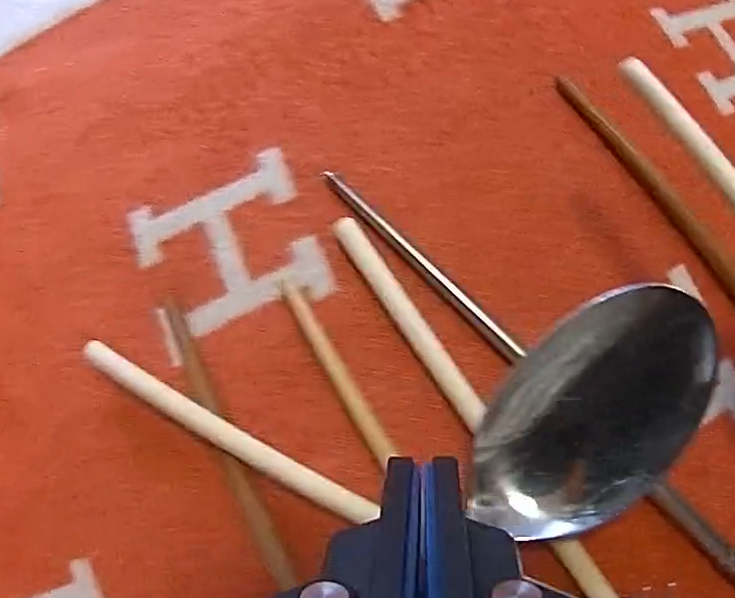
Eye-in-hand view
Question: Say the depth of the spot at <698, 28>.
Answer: 173 millimetres or so.

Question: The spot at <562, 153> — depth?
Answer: Roughly 160 millimetres.

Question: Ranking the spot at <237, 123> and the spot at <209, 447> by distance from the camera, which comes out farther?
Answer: That would be the spot at <237, 123>.

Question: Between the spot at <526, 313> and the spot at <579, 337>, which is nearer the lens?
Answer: The nearer one is the spot at <579, 337>.

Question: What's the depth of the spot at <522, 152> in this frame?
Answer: About 160 millimetres.

